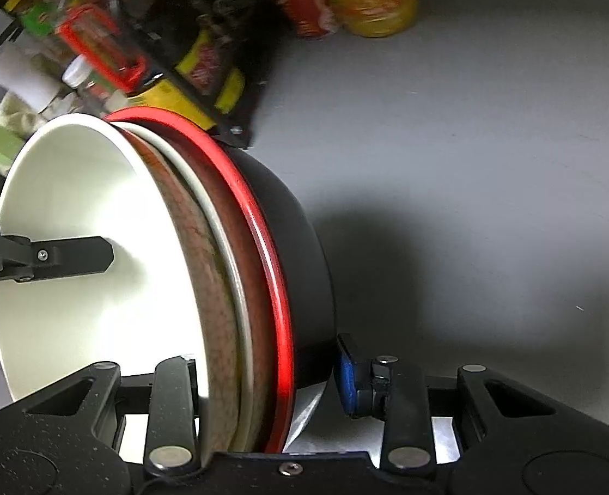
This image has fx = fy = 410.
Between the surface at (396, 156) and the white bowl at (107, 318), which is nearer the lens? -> white bowl at (107, 318)
